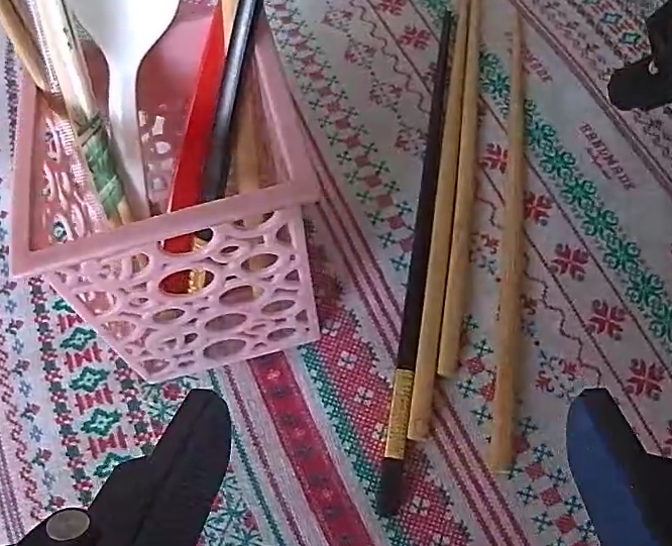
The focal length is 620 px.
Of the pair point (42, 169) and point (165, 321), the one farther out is point (165, 321).
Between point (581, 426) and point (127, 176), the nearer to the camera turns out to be point (581, 426).
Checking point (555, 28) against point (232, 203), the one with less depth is point (232, 203).
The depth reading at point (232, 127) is 18 centimetres.
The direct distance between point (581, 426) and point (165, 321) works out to 13 centimetres.
